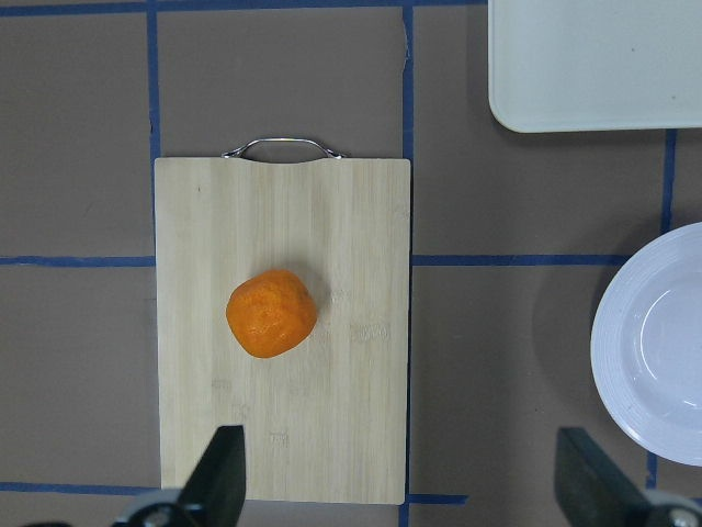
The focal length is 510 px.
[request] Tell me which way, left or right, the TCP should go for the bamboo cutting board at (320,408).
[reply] left
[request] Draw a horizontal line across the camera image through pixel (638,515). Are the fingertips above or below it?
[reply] above
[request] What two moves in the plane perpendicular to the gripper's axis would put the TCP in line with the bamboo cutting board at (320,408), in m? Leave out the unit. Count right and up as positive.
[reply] [-0.047, -0.119]
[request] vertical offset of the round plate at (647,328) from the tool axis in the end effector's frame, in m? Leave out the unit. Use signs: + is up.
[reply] -0.037
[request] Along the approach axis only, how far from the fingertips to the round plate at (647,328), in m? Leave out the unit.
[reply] 0.312
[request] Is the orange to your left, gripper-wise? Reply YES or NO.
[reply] YES
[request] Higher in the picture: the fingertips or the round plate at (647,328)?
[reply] the round plate at (647,328)
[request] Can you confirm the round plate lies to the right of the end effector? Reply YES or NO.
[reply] YES
